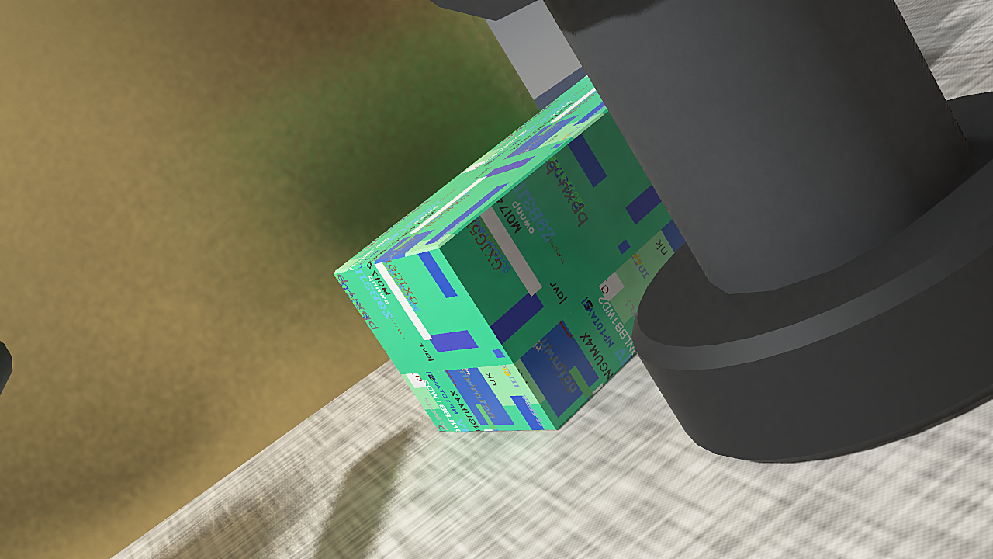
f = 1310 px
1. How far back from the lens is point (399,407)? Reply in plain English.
It's roughly 529mm from the lens.
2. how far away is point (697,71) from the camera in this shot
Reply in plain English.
Estimated at 296mm.
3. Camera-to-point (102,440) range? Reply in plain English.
568mm, roughly.
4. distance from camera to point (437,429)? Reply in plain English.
It's 480mm away.
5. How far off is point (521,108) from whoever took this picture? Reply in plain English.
Somewhere near 612mm.
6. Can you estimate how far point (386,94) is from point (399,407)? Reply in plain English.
Approximately 150mm.
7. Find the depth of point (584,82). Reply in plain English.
It's about 513mm away.
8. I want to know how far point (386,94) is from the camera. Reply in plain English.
About 593mm.
